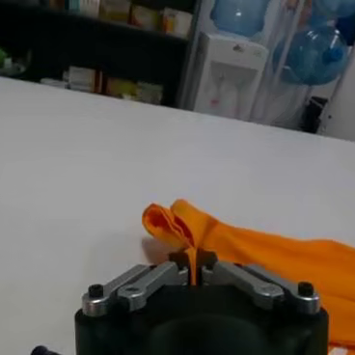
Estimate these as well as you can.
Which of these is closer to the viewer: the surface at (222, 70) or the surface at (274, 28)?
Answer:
The surface at (222, 70).
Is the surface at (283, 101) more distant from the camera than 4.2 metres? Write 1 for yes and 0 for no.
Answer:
0
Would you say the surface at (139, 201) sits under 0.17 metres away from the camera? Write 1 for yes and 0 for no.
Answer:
0
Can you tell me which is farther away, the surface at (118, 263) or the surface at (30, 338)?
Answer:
The surface at (118, 263).
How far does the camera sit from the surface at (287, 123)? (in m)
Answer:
2.08 metres.
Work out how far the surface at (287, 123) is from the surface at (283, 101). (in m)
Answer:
0.16 metres.
